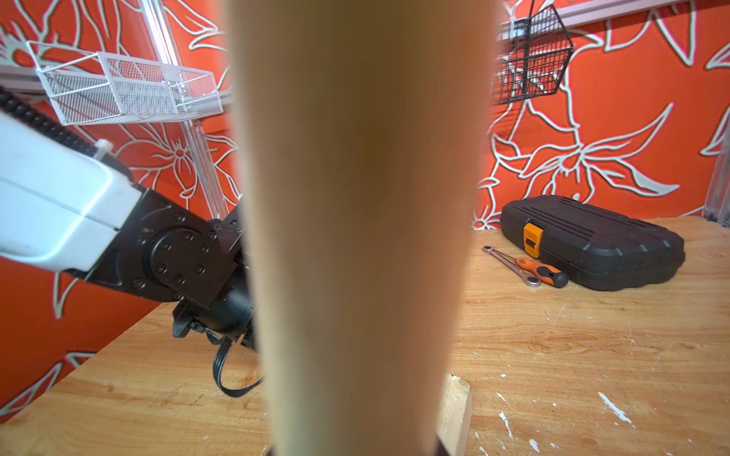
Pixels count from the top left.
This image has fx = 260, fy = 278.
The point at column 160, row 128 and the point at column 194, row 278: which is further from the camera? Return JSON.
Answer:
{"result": "point at column 160, row 128"}
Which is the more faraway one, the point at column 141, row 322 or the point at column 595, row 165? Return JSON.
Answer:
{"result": "point at column 595, row 165"}
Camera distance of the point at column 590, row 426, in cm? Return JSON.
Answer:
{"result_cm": 23.0}
